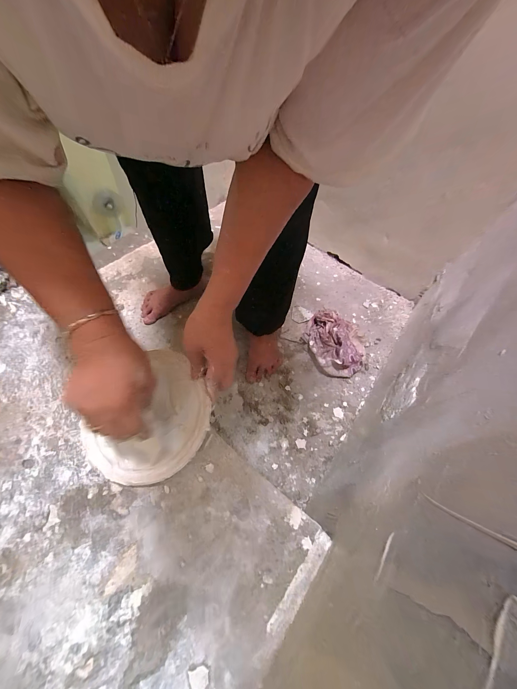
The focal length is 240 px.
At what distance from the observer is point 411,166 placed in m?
0.681

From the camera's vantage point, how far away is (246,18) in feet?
0.431

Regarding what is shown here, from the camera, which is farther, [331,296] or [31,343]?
[331,296]

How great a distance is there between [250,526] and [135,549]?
139 mm

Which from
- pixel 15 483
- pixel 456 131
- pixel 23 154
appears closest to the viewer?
pixel 23 154

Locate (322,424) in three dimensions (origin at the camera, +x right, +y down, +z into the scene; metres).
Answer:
(0.159, 0.200, 0.610)

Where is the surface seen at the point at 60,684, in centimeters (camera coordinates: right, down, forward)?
(-19.0, 32.6, 23.4)

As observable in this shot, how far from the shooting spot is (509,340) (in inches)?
9.89

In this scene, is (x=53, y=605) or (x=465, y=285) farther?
(x=465, y=285)

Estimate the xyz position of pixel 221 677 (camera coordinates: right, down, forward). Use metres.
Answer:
(-0.037, 0.329, 0.242)

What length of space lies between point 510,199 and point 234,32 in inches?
26.26

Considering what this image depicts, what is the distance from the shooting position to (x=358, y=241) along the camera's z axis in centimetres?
94.2

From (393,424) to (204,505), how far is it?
28.7cm

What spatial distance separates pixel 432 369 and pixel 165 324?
665mm

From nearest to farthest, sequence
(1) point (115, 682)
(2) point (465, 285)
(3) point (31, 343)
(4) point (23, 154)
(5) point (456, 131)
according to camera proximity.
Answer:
(4) point (23, 154)
(1) point (115, 682)
(3) point (31, 343)
(2) point (465, 285)
(5) point (456, 131)

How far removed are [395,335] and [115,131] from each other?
774 millimetres

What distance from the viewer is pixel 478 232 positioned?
0.593 m

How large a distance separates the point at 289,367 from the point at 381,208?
1.886 ft

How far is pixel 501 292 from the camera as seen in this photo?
34.3cm

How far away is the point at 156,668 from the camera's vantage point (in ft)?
0.807

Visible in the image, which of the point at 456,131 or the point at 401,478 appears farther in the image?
the point at 456,131

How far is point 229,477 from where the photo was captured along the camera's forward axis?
13.19 inches

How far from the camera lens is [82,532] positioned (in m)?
0.293
